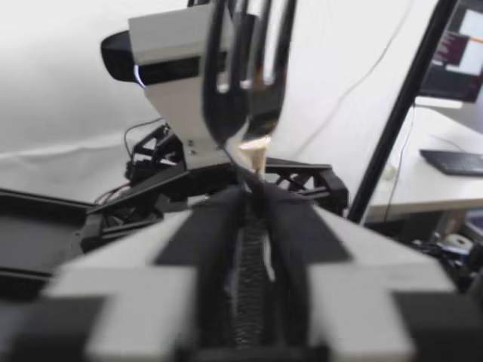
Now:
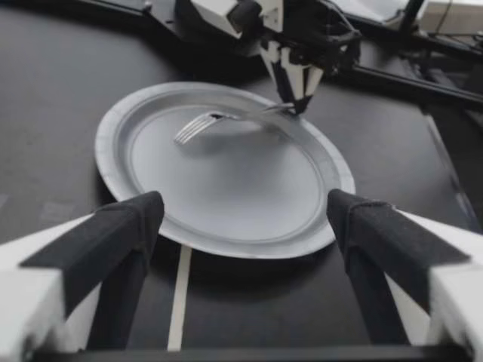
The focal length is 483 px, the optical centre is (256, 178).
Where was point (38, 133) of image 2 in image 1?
out of view
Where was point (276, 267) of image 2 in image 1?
out of view
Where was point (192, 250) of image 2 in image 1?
out of view
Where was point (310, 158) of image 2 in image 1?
out of view
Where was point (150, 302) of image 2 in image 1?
out of view
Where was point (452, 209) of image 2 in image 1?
out of view
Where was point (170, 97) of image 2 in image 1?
out of view
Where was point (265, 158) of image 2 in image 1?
out of view
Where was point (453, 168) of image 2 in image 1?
out of view
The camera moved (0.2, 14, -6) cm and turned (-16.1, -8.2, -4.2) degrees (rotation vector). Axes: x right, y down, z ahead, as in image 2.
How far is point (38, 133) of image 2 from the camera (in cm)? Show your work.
Match in image 1: out of view, so can't triangulate
Depth by eye ~ 44.0 cm
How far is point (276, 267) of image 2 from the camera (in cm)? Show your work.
Match in image 1: out of view, so can't triangulate
Depth by eye ~ 40.6 cm
